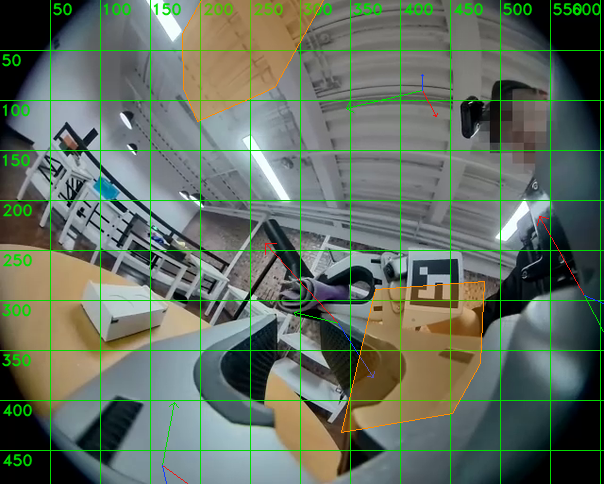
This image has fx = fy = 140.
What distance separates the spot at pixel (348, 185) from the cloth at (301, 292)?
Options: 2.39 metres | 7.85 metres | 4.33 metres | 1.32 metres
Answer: 2.39 metres
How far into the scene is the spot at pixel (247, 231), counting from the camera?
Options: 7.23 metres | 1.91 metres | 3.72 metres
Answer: 3.72 metres
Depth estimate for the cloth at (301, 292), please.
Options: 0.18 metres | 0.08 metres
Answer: 0.18 metres
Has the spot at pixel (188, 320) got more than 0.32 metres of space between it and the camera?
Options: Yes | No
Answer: Yes
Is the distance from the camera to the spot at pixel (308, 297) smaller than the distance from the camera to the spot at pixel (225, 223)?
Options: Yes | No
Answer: Yes
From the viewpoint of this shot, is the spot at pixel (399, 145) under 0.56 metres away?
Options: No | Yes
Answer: No
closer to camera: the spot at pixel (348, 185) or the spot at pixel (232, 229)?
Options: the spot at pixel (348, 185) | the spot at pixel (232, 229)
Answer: the spot at pixel (348, 185)
